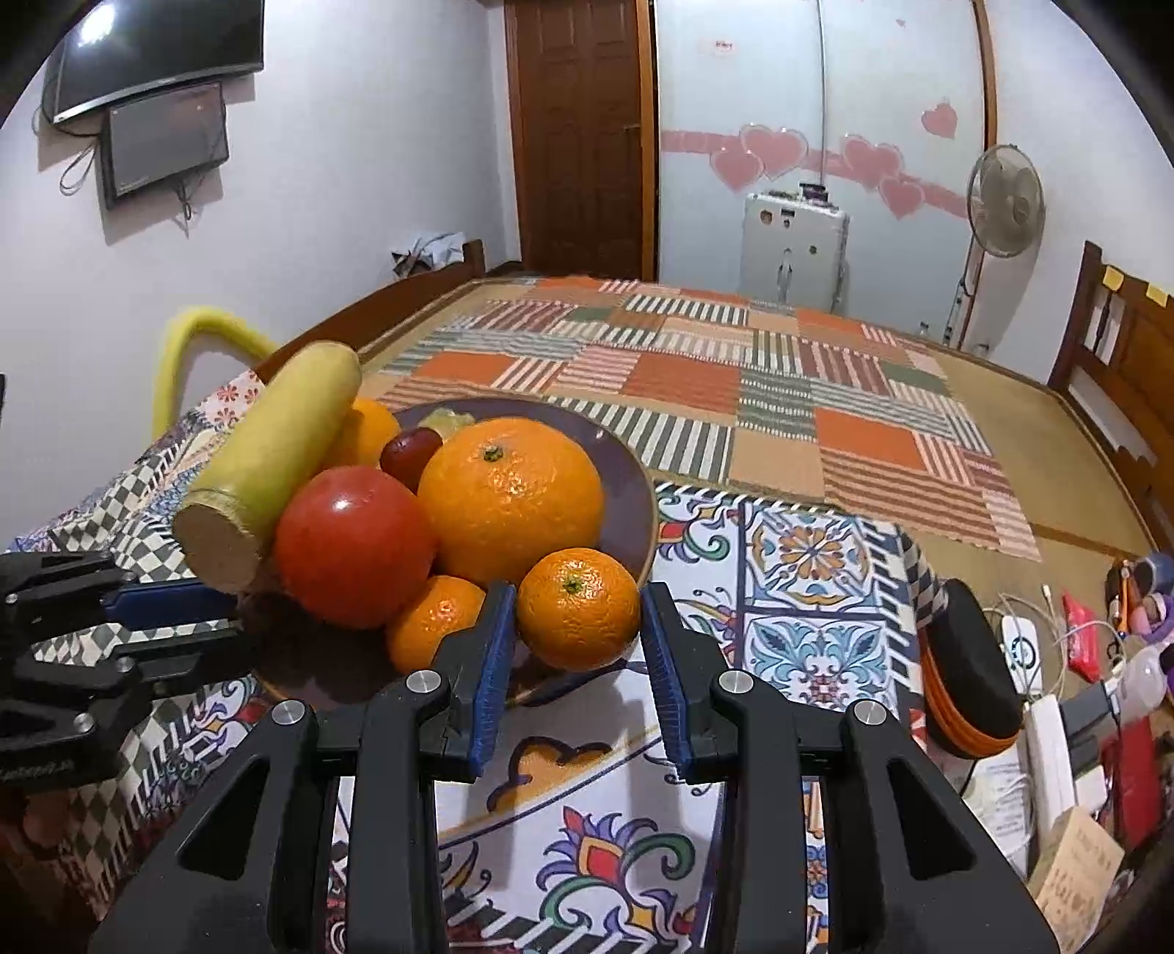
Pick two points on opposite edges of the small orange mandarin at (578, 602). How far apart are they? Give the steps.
Actual size ≈ 3.3 cm
Edges: (578, 548), (578, 671)
Size in pixels = 671 - 548 = 123 px
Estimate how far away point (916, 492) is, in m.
0.482
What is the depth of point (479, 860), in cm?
10.1
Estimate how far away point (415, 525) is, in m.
0.124
